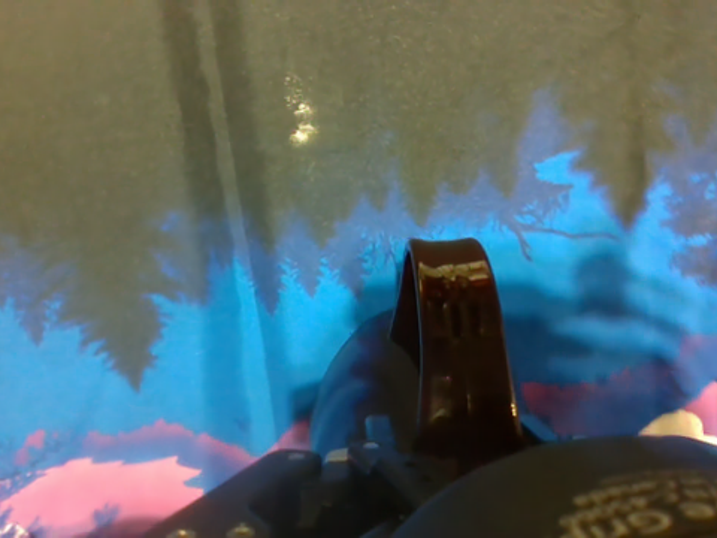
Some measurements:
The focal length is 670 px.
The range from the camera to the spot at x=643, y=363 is 37.0 centimeters.
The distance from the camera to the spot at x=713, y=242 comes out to 36.3 centimeters.
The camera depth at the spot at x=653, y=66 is 35.0 centimeters.
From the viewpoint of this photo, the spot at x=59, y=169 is 34.5 centimeters away.
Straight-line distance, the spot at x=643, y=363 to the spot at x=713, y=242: 7.3 centimeters.
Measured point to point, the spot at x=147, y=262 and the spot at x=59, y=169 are 6.5 centimeters apart.
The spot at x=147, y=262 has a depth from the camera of 35.3 centimeters.
